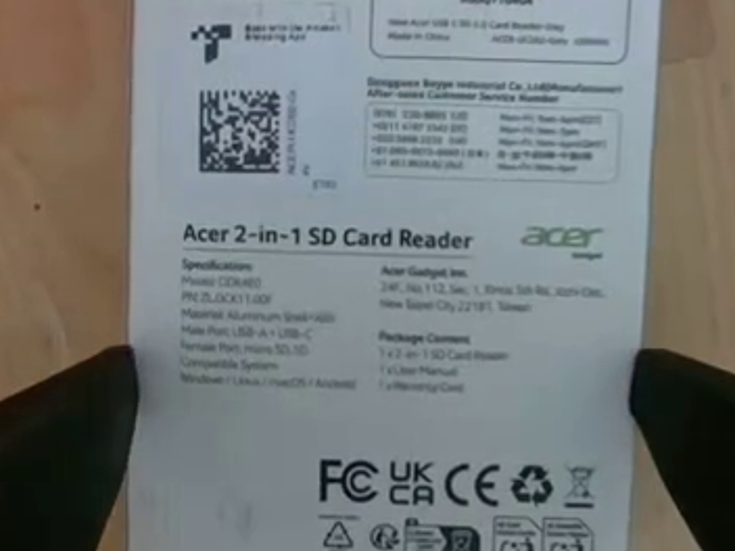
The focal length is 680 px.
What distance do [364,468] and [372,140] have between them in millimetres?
53

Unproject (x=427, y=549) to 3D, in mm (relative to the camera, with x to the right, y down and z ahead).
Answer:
(9, 45, 112)

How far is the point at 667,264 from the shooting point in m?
0.12

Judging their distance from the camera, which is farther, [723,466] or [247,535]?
[247,535]

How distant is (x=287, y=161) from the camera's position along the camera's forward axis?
0.11m

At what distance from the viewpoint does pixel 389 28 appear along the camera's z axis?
4.22 inches

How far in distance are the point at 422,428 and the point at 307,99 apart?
56mm

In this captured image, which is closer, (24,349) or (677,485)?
(677,485)

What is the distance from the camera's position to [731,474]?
8.8 cm

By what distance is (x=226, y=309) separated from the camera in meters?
0.11

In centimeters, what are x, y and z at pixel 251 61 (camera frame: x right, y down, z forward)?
(-1.9, -3.5, 10.7)

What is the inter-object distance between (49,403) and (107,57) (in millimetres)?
67

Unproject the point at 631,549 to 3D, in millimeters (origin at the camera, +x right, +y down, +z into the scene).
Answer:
(48, 50, 127)

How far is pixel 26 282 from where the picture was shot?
0.12 meters

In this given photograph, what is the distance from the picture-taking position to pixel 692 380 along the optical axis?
3.76 inches

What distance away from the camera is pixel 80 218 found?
118 mm

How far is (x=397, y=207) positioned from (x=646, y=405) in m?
0.05

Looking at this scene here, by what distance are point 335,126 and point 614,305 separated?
53 millimetres

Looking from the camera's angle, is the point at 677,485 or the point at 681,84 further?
the point at 681,84

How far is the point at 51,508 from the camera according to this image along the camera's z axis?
7.7cm

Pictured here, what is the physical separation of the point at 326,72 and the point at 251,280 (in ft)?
0.12
